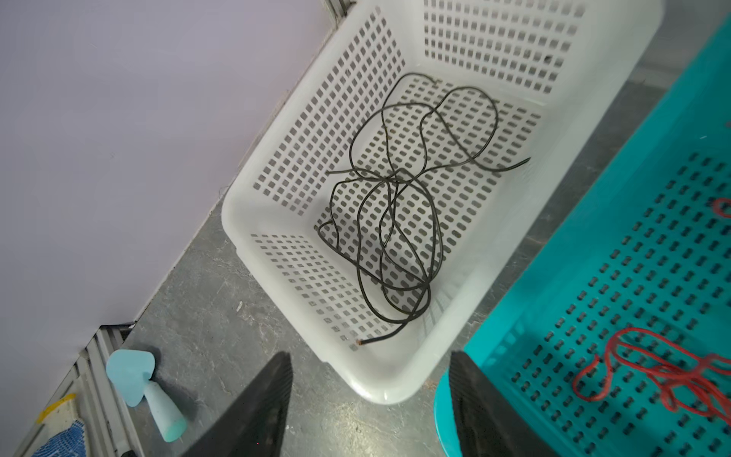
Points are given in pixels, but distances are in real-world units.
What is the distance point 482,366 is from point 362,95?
12.00 inches

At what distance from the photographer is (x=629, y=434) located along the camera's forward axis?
19.6 centimetres

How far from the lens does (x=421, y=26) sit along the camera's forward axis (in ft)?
1.043

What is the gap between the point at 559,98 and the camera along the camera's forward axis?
0.840 ft

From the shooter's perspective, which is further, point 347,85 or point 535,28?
point 347,85

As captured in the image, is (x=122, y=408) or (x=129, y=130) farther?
(x=122, y=408)

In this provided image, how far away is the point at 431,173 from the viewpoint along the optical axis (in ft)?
1.004

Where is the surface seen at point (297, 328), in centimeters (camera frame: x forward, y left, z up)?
(20.9, 5.9, -8.3)

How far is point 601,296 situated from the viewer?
0.730 feet

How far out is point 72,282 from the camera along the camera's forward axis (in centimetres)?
40.6

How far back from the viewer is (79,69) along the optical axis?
0.307m

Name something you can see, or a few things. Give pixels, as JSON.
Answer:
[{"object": "teal basket", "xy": [592, 237]}]

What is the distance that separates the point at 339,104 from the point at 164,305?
0.418 meters

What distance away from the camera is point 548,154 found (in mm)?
179

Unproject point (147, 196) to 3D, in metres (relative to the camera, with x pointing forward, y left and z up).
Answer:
(0.424, 0.369, 0.036)

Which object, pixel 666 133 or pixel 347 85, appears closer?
pixel 666 133

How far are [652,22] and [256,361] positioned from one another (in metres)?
0.478

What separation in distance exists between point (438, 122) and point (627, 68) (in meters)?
0.175
